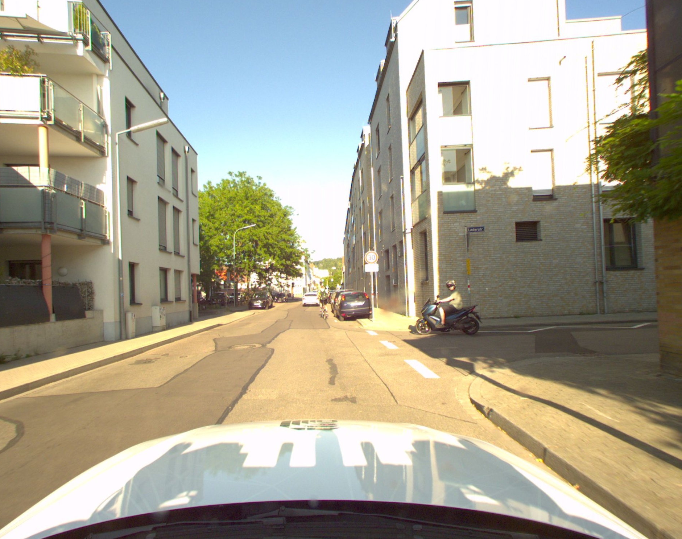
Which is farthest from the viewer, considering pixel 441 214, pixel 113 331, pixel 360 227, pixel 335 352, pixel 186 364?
pixel 360 227

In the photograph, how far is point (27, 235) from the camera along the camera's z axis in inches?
373

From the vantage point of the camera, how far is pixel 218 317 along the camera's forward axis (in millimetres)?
21621

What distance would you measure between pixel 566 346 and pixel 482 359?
2588 millimetres

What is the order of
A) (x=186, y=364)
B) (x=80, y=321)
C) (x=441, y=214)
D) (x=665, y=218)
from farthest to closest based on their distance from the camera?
(x=441, y=214)
(x=80, y=321)
(x=186, y=364)
(x=665, y=218)

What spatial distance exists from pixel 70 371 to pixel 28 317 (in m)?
2.92

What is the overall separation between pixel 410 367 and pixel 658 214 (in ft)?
13.5

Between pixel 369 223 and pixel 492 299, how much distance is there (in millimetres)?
16806

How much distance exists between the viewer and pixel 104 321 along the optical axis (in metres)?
10.8

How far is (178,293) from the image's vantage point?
1758 cm

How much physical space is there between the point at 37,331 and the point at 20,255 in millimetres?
3853

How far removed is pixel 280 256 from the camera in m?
41.7

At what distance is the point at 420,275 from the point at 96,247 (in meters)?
13.0

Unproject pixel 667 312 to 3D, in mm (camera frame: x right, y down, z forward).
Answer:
(4486, 608, 5400)

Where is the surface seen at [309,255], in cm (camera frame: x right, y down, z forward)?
(-461, -186, 4843)

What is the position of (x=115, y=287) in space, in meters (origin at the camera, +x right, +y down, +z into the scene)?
(-7.67, 0.59, 11.09)

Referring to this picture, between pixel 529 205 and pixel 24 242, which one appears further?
pixel 529 205

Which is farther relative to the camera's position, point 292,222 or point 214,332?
point 292,222

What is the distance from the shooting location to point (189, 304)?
60.0 ft

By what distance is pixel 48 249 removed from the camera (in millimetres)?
10560

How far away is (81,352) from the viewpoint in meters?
7.92

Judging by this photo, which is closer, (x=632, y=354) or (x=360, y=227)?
(x=632, y=354)

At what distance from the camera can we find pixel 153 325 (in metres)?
13.6
